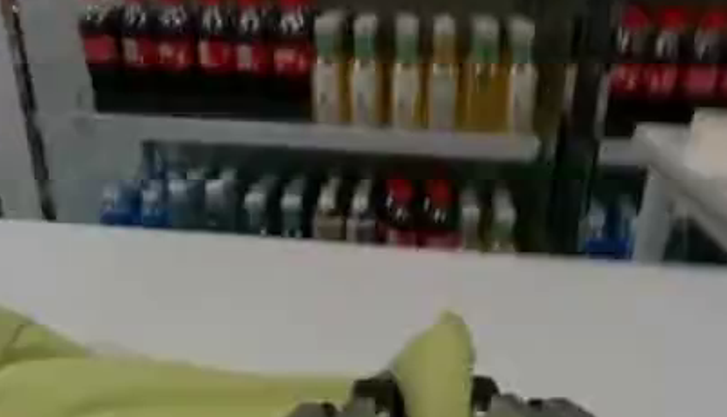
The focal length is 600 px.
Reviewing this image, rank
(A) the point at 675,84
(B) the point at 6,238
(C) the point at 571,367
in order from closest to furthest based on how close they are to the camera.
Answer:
(C) the point at 571,367 < (B) the point at 6,238 < (A) the point at 675,84

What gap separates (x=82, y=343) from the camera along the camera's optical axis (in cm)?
32.1

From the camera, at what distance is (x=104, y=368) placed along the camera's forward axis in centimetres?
27.2

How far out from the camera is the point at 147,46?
1.170m

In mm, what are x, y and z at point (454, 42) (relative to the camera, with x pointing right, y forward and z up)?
(168, 1118, 301)

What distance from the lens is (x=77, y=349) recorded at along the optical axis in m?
0.296

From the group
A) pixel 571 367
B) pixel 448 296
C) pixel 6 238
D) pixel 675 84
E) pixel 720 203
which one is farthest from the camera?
pixel 675 84

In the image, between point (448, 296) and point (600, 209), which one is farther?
point (600, 209)

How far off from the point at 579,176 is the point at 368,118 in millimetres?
403

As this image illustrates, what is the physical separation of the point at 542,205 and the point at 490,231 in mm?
124

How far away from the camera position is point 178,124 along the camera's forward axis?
117.3cm

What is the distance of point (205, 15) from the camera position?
115.8 cm

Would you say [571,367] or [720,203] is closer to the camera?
[571,367]

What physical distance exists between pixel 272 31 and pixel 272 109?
14.2cm

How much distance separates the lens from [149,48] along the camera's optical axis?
117.0 centimetres

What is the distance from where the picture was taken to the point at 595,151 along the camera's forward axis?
1.029 m

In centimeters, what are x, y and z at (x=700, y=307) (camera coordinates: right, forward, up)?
(21.9, 36.9, -6.3)

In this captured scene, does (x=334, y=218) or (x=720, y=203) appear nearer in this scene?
(x=720, y=203)

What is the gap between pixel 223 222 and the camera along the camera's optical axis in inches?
48.95

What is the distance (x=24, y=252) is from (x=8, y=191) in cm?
175.6

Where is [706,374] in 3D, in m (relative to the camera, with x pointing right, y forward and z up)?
(0.181, 0.297, -0.087)

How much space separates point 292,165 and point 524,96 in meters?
0.541

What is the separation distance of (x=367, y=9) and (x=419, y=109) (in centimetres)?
38.3
